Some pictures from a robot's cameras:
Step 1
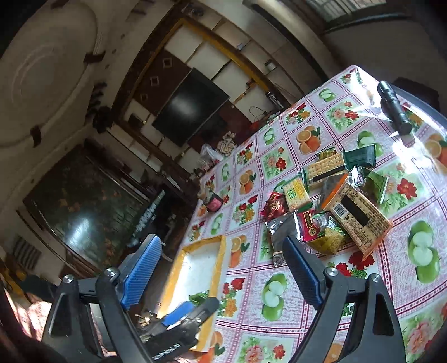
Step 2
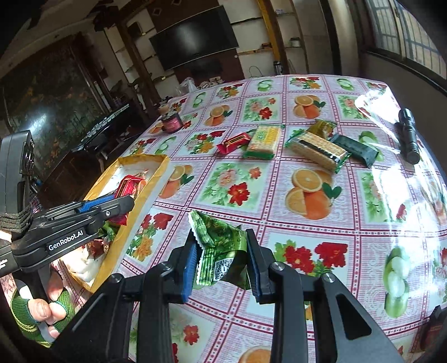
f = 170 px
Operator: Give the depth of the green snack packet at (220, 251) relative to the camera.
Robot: 0.3 feet
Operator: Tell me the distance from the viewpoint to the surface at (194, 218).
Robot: 0.3 feet
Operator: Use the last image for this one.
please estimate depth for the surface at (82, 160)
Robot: 7.1 feet
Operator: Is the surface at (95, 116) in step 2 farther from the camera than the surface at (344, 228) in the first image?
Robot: yes
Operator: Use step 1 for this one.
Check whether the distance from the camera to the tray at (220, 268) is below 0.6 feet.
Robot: no
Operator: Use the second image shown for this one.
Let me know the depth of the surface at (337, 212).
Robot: 0.6 feet
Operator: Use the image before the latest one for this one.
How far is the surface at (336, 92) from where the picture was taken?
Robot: 1.2 feet
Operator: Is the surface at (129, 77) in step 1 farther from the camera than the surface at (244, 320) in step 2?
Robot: yes
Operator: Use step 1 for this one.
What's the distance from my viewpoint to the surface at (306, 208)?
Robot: 0.9 feet
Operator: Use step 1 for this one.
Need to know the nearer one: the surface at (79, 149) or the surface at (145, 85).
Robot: the surface at (145, 85)
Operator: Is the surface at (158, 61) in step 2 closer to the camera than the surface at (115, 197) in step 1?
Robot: yes
